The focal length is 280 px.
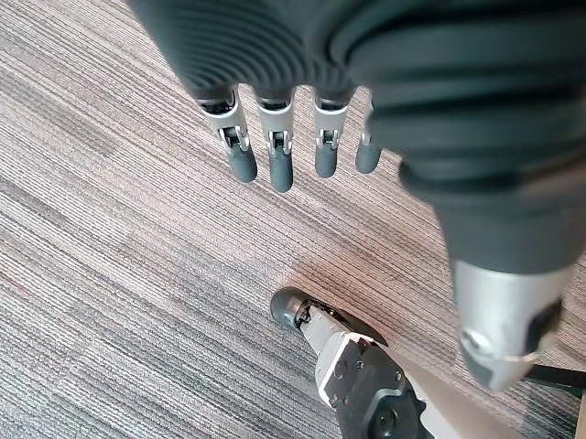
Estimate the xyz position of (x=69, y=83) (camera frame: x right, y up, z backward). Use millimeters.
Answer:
(-416, 257, -495)

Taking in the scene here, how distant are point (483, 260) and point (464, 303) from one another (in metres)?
0.014

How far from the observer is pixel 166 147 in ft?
1.644

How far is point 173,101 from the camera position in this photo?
0.519 m

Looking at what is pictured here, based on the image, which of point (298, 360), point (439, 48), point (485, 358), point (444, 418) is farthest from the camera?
point (298, 360)

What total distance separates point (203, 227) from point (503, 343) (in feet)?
1.565

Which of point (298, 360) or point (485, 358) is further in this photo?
point (298, 360)

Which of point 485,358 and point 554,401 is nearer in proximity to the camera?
point 485,358

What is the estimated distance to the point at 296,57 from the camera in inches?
2.50

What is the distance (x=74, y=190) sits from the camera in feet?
1.530

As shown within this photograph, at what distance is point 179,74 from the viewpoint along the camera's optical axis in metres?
0.079

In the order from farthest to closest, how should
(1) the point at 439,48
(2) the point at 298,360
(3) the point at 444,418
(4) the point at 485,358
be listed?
(2) the point at 298,360
(3) the point at 444,418
(4) the point at 485,358
(1) the point at 439,48

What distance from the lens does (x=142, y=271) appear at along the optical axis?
18.05 inches

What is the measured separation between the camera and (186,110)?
519 mm

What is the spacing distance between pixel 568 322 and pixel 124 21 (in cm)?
104.5

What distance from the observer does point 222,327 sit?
45.5cm

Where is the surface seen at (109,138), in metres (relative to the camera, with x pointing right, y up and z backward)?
(-0.338, 0.155, -0.489)

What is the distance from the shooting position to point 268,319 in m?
0.467

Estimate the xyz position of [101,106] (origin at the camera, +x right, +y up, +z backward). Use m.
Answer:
(-0.358, 0.215, -0.496)

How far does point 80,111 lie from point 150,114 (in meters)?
0.117

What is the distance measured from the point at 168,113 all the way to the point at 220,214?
21.3cm

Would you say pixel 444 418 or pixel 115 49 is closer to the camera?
pixel 444 418

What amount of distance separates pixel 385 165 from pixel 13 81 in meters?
0.694
